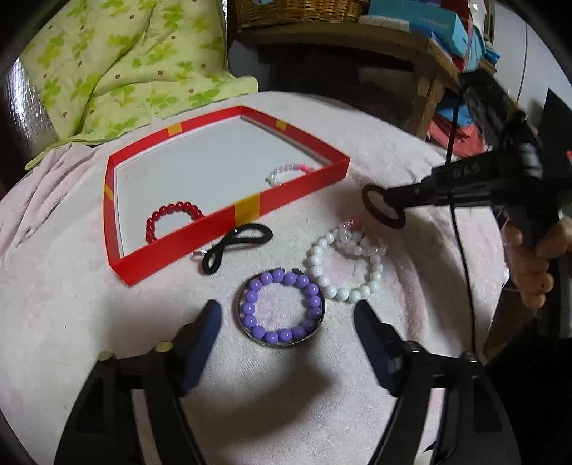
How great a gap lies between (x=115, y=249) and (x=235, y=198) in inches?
5.12

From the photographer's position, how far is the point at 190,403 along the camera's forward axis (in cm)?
10.7

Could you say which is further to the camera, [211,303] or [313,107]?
[313,107]

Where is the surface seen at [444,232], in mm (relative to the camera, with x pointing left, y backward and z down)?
(-187, -210, -16)

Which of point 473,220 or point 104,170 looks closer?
point 473,220

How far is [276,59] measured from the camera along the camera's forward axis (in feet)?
2.600

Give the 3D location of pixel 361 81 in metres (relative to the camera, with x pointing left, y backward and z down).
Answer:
(-0.302, -0.654, -0.652)

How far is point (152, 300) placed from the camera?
0.151m

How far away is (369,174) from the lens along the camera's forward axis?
0.272 m

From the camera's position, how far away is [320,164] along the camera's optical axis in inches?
10.58

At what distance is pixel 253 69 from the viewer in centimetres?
79.8

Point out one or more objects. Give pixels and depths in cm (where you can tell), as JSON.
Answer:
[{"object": "purple bead bracelet", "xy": [282, 309]}, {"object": "towel-covered bed", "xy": [72, 304]}, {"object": "white bracelet", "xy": [336, 268]}, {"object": "red tray", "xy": [250, 211], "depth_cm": 19.2}, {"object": "red bracelet", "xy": [172, 215]}]

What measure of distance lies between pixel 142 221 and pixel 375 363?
23.6 centimetres

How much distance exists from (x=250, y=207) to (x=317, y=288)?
89 millimetres

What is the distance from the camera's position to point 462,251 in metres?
0.191

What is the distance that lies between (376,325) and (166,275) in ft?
0.531

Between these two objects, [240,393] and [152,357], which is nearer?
[152,357]

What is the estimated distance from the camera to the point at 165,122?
418 mm
